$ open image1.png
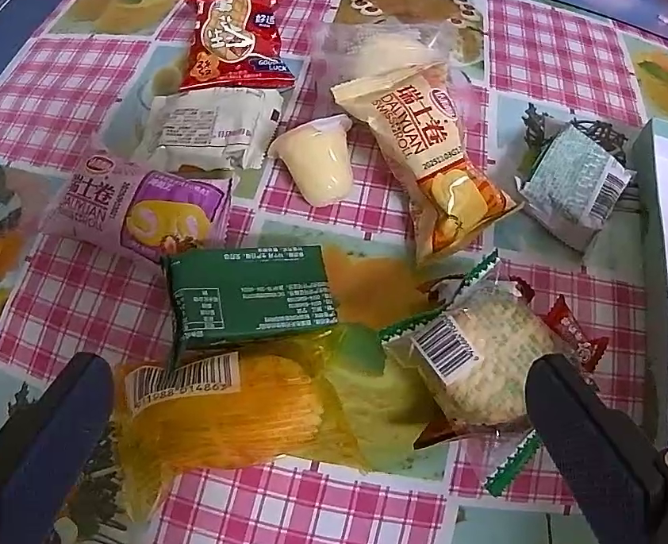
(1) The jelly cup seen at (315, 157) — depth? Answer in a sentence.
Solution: Seen from the camera, the jelly cup seen at (315, 157) lies at a depth of 24.0 cm.
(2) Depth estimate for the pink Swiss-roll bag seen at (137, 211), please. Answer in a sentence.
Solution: The distance from the camera to the pink Swiss-roll bag seen at (137, 211) comes out to 22.1 cm.
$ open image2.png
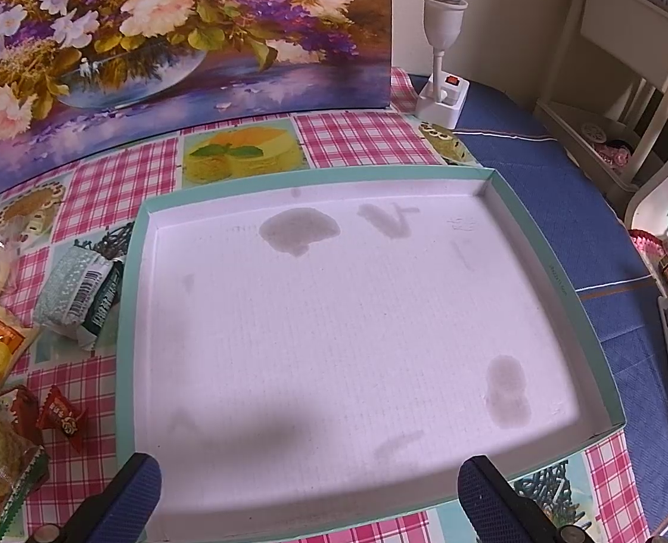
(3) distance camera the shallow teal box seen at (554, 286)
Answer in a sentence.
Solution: The camera sees the shallow teal box seen at (554, 286) at a depth of 24.2 cm.
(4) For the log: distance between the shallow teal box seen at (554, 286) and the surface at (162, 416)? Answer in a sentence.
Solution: A string stretched from the shallow teal box seen at (554, 286) to the surface at (162, 416) would measure 28.3 cm.
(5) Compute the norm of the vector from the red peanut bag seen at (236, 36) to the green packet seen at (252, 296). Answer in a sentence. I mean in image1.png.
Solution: The Euclidean distance from the red peanut bag seen at (236, 36) to the green packet seen at (252, 296) measures 17.2 cm.
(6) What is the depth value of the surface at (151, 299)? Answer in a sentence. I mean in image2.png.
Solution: Relative to the camera, the surface at (151, 299) sits at a depth of 22.6 cm.
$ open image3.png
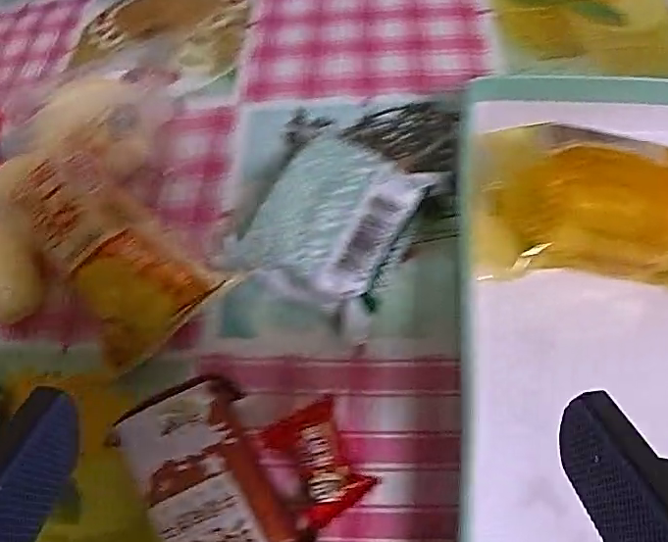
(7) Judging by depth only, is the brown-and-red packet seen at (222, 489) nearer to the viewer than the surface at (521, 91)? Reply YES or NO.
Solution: YES
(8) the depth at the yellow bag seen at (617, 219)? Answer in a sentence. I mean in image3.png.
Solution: From where the picture was taken, the yellow bag seen at (617, 219) is about 19.0 cm away.
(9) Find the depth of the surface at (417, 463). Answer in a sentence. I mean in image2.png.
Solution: The camera sees the surface at (417, 463) at a depth of 17.5 cm.
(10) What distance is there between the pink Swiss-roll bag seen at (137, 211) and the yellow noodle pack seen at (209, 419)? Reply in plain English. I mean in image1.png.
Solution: Straight-line distance, the pink Swiss-roll bag seen at (137, 211) to the yellow noodle pack seen at (209, 419): 10.8 cm.
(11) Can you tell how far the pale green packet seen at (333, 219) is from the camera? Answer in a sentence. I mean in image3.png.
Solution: As far as I can tell, the pale green packet seen at (333, 219) is 21.8 cm from the camera.
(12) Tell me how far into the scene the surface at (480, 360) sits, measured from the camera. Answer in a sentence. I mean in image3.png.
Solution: The surface at (480, 360) appears at a camera distance of 21.1 cm.
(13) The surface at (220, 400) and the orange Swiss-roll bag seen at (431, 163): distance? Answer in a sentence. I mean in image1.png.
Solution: Between the surface at (220, 400) and the orange Swiss-roll bag seen at (431, 163), the distance is 14.0 cm.
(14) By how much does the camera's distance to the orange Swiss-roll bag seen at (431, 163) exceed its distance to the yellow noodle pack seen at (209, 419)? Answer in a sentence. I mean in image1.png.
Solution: The additional distance from the camera to the orange Swiss-roll bag seen at (431, 163), beyond the yellow noodle pack seen at (209, 419), is 4.8 cm.
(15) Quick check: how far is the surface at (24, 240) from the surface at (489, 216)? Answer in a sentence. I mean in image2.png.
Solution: Taking depth into account, the surface at (24, 240) and the surface at (489, 216) are 43.5 cm apart.
